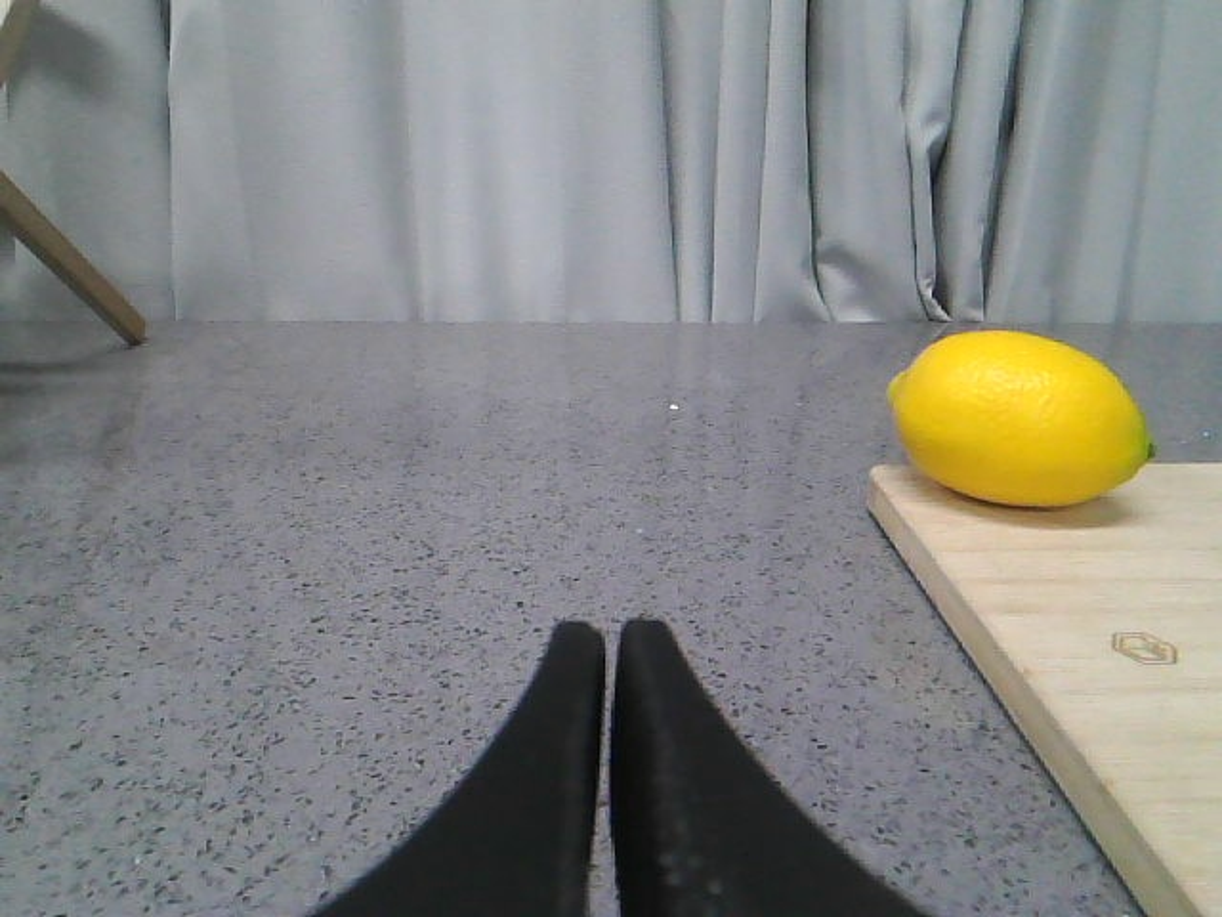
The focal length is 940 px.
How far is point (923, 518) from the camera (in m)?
0.348
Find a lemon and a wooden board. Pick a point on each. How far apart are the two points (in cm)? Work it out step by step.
Lemon: at (1012, 419), depth ≈ 32.9 cm
Wooden board: at (1083, 610), depth ≈ 28.9 cm
Gap across the image ≈ 5.8 cm
Depth gap = 32.9 - 28.9 = 4.0 cm
Total distance = sqrt(gap across the image^2 + depth gap^2) = sqrt(5.8^2 + 4.0^2) = 7.0 cm
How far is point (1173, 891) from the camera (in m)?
0.192
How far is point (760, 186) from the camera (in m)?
0.679
